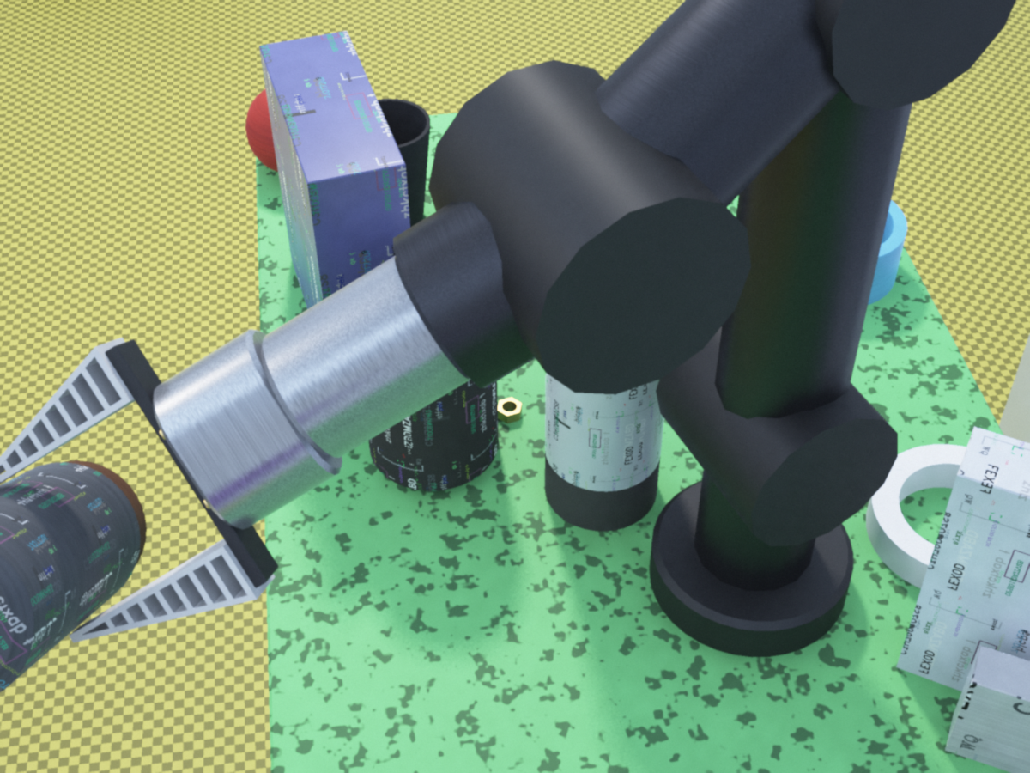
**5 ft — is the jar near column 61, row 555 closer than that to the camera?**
yes

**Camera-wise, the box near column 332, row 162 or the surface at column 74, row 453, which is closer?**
the box near column 332, row 162

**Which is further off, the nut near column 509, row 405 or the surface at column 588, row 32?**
the surface at column 588, row 32

